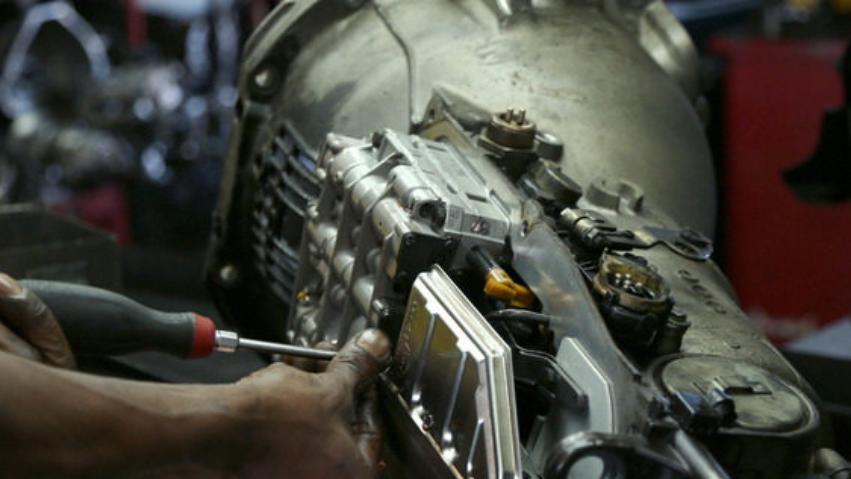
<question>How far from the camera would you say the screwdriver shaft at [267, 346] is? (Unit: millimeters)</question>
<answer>944 mm</answer>
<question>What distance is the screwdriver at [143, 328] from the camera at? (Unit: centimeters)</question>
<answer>93.3 cm</answer>
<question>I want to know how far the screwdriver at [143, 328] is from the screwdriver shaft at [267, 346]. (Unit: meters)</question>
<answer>0.071 m</answer>
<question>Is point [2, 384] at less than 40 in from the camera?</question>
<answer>yes</answer>
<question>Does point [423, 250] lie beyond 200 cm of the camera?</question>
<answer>no</answer>
